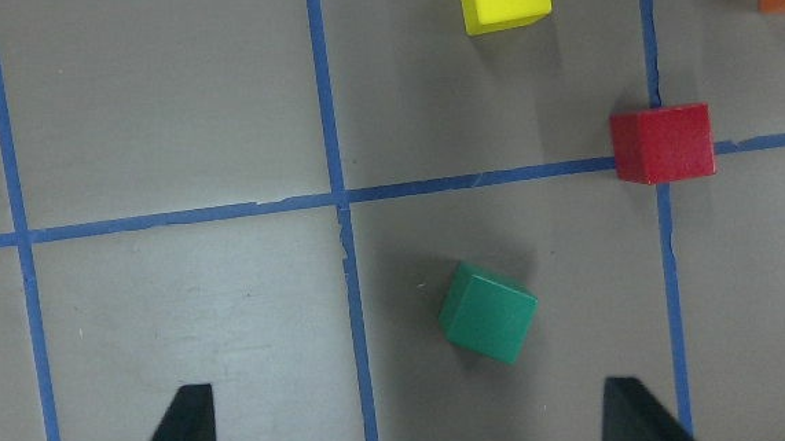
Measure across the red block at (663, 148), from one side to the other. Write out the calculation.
True size ≈ 4.9 cm
Edges: (658, 109), (668, 182)
Size in the image = sqrt((668 - 658)^2 + (182 - 109)^2) = 74 px
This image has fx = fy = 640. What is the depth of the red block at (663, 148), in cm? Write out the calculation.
Distance = focal length * true size / size in the image = 640 * 4.9 / 74 = 42.4 cm
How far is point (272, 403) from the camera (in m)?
0.480
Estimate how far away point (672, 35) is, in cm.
47.0
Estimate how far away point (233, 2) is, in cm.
46.4
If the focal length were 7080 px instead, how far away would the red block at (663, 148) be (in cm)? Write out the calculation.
Distance = focal length * true size / size in the image = 7080 * 4.9 / 74 = 468.8 cm
